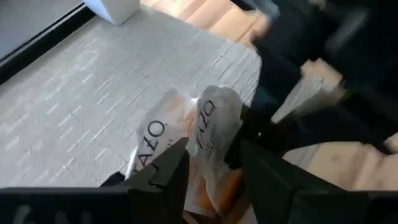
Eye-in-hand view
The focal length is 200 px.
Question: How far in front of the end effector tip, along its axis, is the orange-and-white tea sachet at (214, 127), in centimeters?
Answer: 2.6

